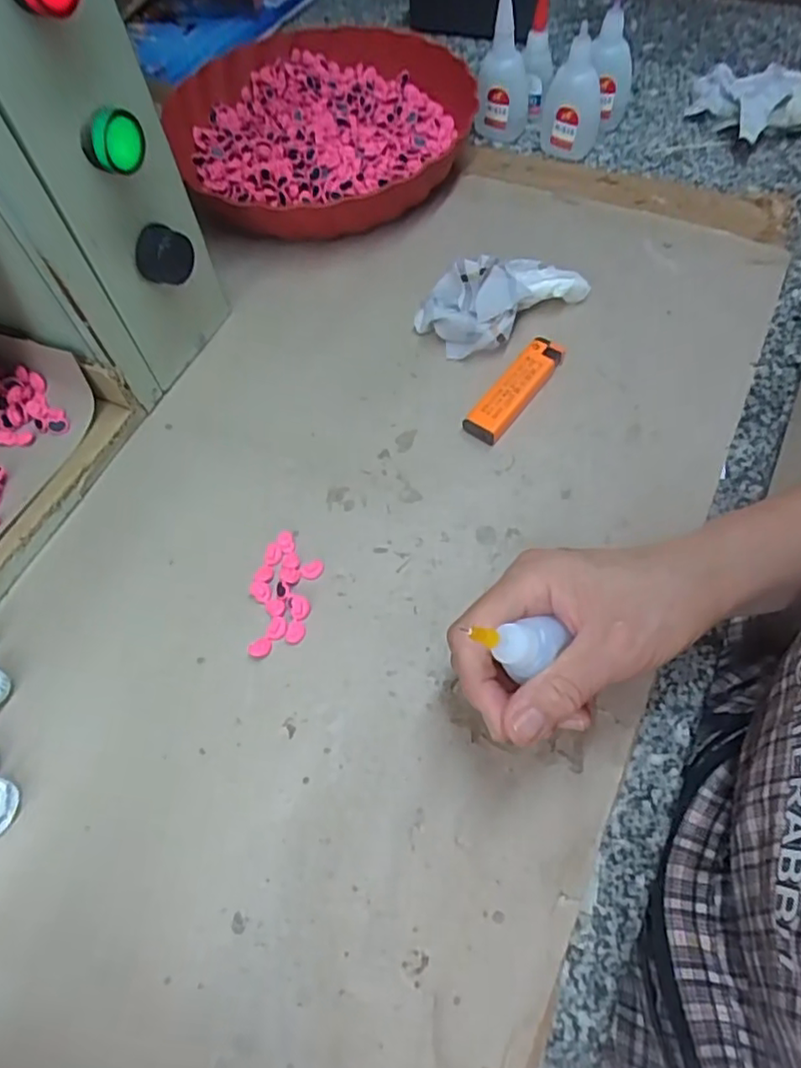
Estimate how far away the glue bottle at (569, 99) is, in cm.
48.9
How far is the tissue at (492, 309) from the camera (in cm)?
41.1
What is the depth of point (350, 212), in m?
0.48
